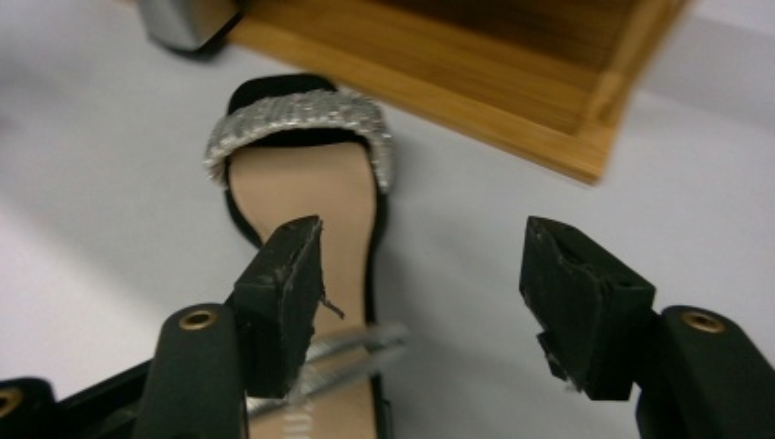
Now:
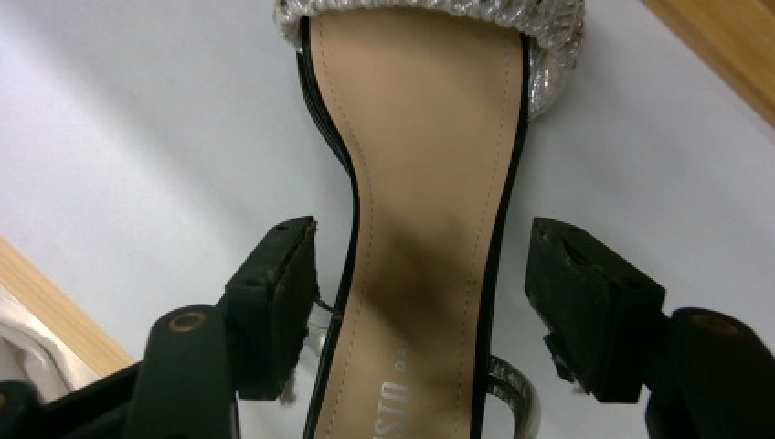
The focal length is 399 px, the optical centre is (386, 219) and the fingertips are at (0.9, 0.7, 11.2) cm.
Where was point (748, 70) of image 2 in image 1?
[511, 140]
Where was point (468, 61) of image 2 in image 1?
[332, 167]
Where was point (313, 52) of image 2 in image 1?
[234, 185]
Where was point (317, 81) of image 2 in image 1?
[237, 203]
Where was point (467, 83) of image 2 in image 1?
[334, 179]
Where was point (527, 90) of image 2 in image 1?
[375, 173]
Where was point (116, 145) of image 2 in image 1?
[82, 285]
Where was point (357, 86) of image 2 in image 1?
[262, 194]
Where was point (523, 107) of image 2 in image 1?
[376, 184]
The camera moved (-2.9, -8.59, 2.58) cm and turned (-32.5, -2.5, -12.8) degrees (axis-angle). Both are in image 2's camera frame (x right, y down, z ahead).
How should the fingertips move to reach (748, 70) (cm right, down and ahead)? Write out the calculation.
Match in image 1: (511, 140)
Lens distortion: small
Without the rotation = (511, 140) rotated by (32.5, 2.5, 12.8) degrees = (626, -114)
Parallax in y = -114 - 70 = -184 px
Pixels from centre = -114 - 219 = -333 px
Depth = (focal length * move down - pixels from centre * move ahead) / parallax = (399 * (-8.59) - (-333) * 2.58) / (-184) = (-3427.41 - (-859.14)) / (-184) = -2568.27 / (-184) = 14.0 cm
Right of the camera = (x - centre x) * depth / focal length = (748 - 386) * 14.0 / 399 = 12.7 cm
Down from the camera = (y - centre y) * depth / focal length = (70 - 219) * 14.0 / 399 = -5.2 cm
From the fingertips = (right, down, depth) - fingertips = (12.7, -5.2, 14.0) - (0.9, 0.7, 11.2) = (11.8, -5.9, 2.8) cm
Between the fingers? no
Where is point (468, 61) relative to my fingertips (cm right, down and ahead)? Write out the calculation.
Match in image 1: (332, 167)
Lens distortion: small
Without the rotation = (332, 167) rotated by (32.5, 2.5, 12.8) degrees = (384, -125)
Parallax in y = -125 - 61 = -186 px
Pixels from centre = -125 - 219 = -344 px
Depth = (focal length * move down - pixels from centre * move ahead) / parallax = (399 * (-8.59) - (-344) * 2.58) / (-186) = (-3427.41 - (-887.52)) / (-186) = -2539.89 / (-186) = 13.7 cm
Right of the camera = (x - centre x) * depth / focal length = (468 - 386) * 13.7 / 399 = 2.8 cm
Down from the camera = (y - centre y) * depth / focal length = (61 - 219) * 13.7 / 399 = -5.4 cm
From the fingertips = (right, down, depth) - fingertips = (2.8, -5.4, 13.7) - (0.9, 0.7, 11.2) = (1.9, -6.1, 2.5) cm
Between the fingers? no
